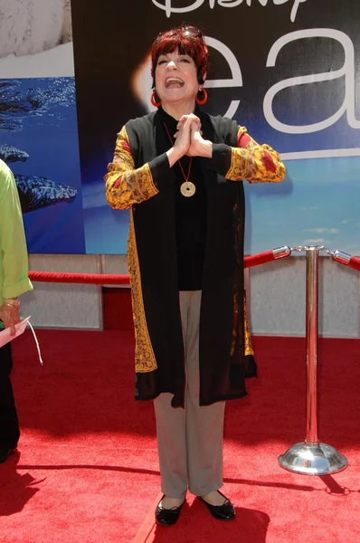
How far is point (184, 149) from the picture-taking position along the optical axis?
8.48 feet

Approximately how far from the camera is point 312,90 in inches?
234

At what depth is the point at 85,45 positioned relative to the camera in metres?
6.23

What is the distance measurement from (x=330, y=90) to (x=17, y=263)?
144 inches

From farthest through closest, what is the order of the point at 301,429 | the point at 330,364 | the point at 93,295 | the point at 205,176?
the point at 93,295 → the point at 330,364 → the point at 301,429 → the point at 205,176

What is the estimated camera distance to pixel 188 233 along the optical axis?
8.95 feet

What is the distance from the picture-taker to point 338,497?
319 cm

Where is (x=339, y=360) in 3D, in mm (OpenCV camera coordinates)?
(1299, 725, 5641)

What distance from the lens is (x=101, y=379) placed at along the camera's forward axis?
5.28 metres

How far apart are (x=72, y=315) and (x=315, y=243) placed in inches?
99.8

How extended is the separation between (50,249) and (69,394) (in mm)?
2037

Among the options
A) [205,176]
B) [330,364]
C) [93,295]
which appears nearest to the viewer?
[205,176]

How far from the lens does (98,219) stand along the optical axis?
6461 mm

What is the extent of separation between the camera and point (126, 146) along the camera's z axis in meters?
2.76

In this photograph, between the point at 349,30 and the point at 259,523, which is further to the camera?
the point at 349,30

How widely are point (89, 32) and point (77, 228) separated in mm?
1773

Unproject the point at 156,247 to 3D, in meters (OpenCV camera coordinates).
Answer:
(-0.09, -0.09, 2.71)

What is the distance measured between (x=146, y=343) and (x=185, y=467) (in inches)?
23.3

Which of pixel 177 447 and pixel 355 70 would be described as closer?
pixel 177 447

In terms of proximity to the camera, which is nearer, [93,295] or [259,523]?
[259,523]

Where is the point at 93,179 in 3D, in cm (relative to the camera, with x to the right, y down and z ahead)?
(-80, -85, 640)

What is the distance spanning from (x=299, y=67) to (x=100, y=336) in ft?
10.1

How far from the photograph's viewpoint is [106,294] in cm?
694
